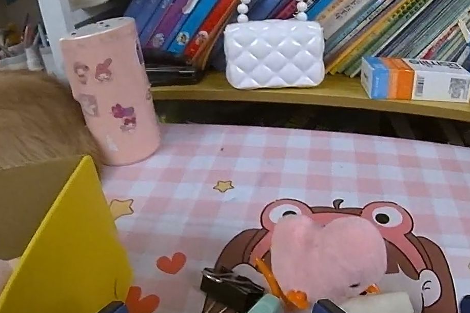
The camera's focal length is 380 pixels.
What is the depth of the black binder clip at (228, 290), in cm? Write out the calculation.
True span ≈ 2.5 cm
Endpoints: (221, 304), (237, 274)
Span in pixels = √((237 − 221)² + (304 − 274)²) = 34 px
Distance from the camera = focal length × true span ÷ span in pixels = 380 × 2.5 ÷ 34 = 27.9 cm
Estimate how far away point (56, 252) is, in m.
0.19
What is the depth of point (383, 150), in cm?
41.6
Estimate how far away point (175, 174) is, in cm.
41.8
